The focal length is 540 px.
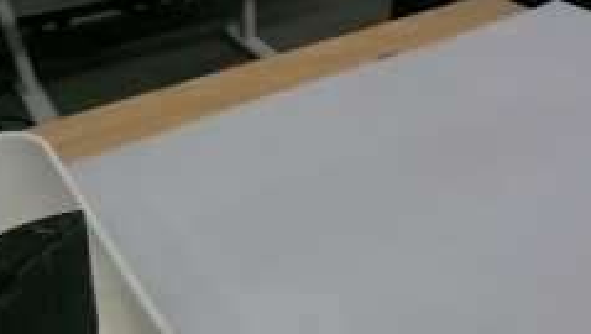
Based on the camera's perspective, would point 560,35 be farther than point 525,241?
Yes

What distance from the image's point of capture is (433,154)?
0.40m

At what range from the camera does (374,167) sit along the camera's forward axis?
1.265ft

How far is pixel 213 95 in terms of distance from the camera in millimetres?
505

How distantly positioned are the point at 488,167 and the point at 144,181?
243 millimetres

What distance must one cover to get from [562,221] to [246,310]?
0.699ft

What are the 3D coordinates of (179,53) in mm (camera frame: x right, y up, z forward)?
(-416, 403, 1983)

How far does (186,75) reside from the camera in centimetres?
184.8

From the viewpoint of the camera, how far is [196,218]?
0.34 meters

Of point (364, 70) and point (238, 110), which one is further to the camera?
point (364, 70)

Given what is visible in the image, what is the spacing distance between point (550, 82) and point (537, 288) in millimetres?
263

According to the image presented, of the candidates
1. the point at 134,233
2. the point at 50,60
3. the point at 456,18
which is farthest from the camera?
the point at 50,60

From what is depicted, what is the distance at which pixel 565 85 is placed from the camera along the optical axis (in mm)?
491

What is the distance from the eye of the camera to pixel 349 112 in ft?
1.46

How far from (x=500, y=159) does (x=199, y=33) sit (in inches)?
73.19

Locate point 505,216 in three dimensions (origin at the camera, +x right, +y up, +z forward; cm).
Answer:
(13.7, -3.3, 34.5)

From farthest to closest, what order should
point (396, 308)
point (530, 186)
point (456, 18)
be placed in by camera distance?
point (456, 18) > point (530, 186) > point (396, 308)

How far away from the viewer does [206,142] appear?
0.41m

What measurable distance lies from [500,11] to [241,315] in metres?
0.56

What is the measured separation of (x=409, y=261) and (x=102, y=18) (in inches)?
84.62

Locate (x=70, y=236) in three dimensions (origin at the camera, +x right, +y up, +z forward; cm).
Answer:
(-3.5, -1.1, 8.3)

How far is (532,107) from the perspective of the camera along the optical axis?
459 millimetres

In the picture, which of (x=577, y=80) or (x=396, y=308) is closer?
(x=396, y=308)
